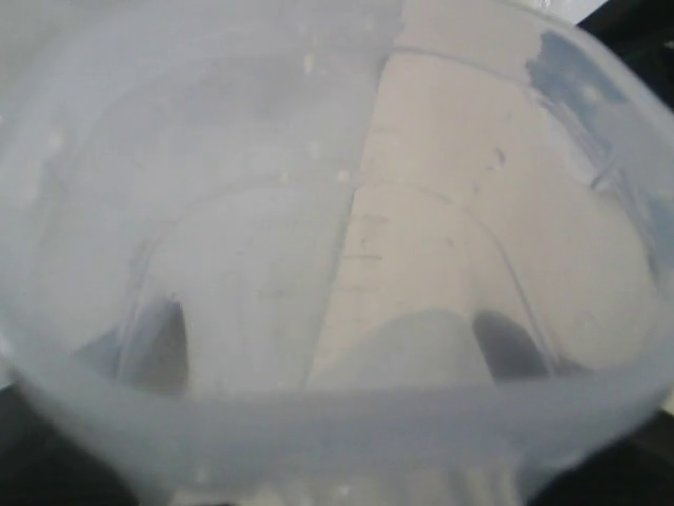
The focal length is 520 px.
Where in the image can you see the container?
[264,212]

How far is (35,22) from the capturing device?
0.40m

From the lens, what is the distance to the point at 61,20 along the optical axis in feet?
1.32
